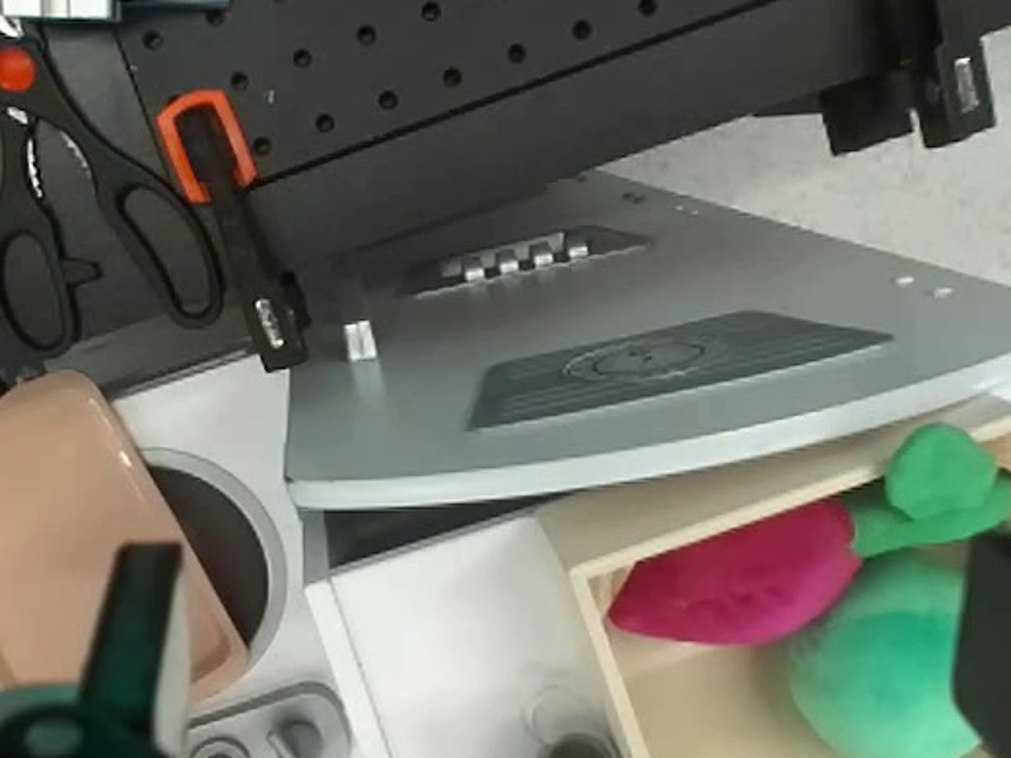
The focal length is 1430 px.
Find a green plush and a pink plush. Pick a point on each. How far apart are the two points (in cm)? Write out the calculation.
Green plush: at (873, 654), depth ≈ 41.2 cm
Pink plush: at (735, 591), depth ≈ 40.9 cm
Offset across the image ≈ 4.5 cm
Depth offset = 41.2 − 40.9 = 0.3 cm
Distance = √(offset across the image² + depth offset²) = √(4.5² + 0.3²) = 4.5 cm
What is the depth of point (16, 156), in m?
0.555
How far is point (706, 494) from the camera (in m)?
0.415
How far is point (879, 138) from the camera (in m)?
0.584
